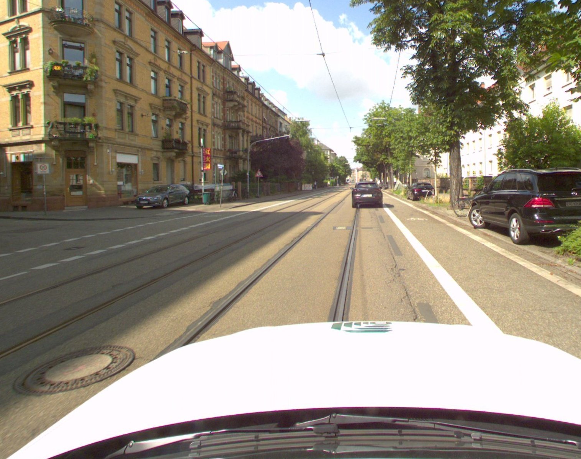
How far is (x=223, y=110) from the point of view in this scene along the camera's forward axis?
1865 inches

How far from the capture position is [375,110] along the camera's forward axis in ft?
180

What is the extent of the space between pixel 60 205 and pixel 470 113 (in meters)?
25.0

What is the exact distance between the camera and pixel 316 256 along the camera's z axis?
7569mm

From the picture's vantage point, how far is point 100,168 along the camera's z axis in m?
26.9

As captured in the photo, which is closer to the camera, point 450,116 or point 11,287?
point 11,287

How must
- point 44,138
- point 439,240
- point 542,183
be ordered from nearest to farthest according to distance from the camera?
point 542,183, point 439,240, point 44,138

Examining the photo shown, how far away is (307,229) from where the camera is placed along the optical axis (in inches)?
473

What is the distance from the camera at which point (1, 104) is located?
2778cm

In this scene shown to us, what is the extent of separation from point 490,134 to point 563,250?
124 feet

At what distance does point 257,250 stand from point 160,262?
6.20 ft

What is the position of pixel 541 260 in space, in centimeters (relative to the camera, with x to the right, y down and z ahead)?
(472, 60, 639)

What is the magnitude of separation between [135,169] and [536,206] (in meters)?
29.0

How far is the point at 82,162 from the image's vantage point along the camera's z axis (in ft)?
88.0

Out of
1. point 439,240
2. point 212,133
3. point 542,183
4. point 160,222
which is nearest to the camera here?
point 542,183

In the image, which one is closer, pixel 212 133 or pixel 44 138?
pixel 44 138

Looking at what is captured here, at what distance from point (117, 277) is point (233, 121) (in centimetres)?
4708

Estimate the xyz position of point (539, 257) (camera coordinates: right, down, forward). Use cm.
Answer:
(490, 58, 670)

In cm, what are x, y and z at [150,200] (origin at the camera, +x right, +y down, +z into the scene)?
(-842, -193, 2504)

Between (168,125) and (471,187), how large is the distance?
2723 cm

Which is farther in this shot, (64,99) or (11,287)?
(64,99)

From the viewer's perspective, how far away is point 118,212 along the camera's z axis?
2444 centimetres

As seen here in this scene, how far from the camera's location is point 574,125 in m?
19.7
